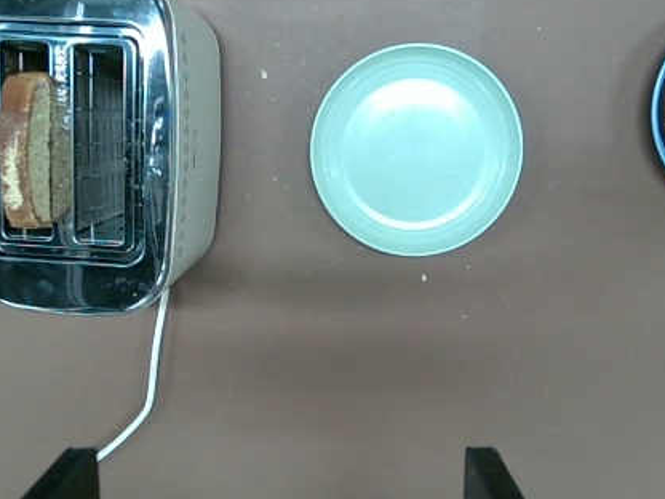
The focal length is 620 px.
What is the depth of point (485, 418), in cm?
64.7
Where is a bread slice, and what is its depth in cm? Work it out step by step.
Pixel: (32, 138)
Endpoints: (29, 72), (37, 227)
Size in pixels = sqrt((37 - 29)**2 + (227 - 72)**2) = 155 px
Actual size ~ 10.1 cm
Distance = focal length * actual size / size in pixels = 620 * 10.1 / 155 = 40.4 cm
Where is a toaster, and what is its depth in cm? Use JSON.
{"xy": [128, 55], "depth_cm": 41.8}
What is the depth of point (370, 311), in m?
0.632
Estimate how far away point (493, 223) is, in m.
0.614
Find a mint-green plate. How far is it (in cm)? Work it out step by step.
Pixel: (416, 135)
Endpoints: (416, 43), (416, 255)
Size in pixels = 255 - 43 = 212 px
Actual size ~ 19.8 cm
Distance = focal length * actual size / size in pixels = 620 * 19.8 / 212 = 57.9 cm
